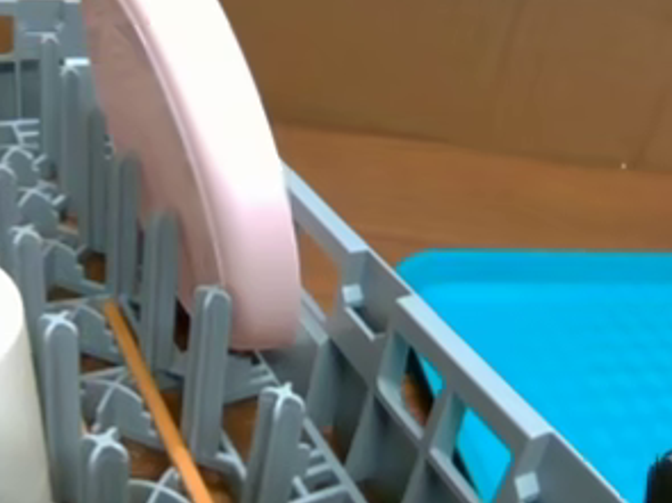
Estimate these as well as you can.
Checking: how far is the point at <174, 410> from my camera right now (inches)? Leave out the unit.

11.9

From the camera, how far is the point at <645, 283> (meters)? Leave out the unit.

0.476

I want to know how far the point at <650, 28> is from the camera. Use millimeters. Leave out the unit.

583

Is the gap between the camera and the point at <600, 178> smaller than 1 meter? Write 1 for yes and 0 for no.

1

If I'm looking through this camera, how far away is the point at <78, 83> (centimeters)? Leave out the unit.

36.8

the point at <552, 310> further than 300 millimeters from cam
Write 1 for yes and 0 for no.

1

